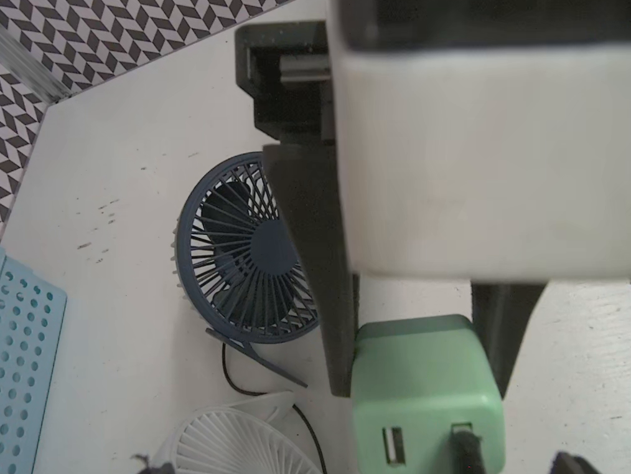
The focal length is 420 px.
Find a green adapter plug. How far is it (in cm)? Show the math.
Position in the image: (439, 395)
Opposite edges: (352, 405), (499, 393)
Apparent size = √((499 - 352)² + (405 - 393)²) = 147 px
Physical size ≈ 3.7 cm
Depth = focal length · physical size / apparent size = 420 · 3.7 / 147 = 10.6 cm
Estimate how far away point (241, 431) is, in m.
0.25
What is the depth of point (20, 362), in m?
0.39
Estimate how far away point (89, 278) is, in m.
0.47
